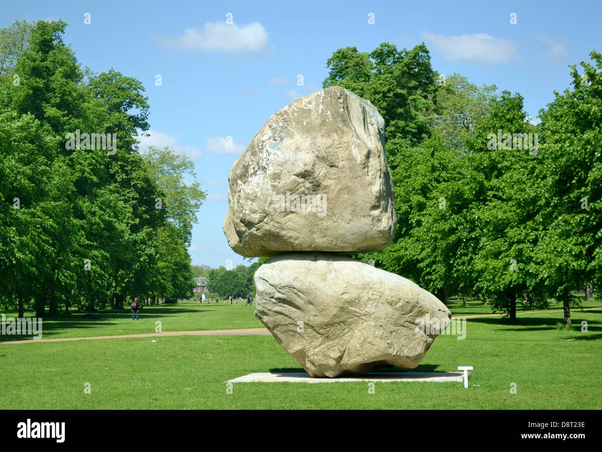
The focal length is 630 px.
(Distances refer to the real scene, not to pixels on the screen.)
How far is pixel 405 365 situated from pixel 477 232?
78.9ft

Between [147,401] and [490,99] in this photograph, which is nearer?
[147,401]

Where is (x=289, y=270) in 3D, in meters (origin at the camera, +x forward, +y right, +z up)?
(14.75, -0.26, -1.04)

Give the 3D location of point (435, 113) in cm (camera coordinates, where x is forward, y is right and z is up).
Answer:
(5891, 1250, 1042)

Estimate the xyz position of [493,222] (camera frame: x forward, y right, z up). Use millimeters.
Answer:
(34469, 10485, 168)

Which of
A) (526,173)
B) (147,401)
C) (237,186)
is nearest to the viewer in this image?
(147,401)

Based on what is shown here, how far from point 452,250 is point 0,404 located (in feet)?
103

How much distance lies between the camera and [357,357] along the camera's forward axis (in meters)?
14.7

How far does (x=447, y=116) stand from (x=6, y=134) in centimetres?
4120

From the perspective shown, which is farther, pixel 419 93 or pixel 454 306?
pixel 454 306

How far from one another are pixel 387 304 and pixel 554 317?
3238cm

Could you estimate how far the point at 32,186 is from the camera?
32344 mm

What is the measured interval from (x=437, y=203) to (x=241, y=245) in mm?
27535

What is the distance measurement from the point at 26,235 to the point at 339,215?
71.2ft

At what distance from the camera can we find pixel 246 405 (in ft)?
39.6

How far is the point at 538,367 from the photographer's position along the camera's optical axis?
699 inches

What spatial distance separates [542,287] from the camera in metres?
32.2

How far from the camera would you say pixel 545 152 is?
1030 inches

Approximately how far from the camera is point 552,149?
83.3ft

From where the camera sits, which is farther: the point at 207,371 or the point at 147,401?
the point at 207,371

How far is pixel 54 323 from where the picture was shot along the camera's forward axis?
41.8m

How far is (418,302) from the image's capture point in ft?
47.5

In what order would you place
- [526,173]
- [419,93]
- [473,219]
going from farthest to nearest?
[419,93] > [473,219] > [526,173]
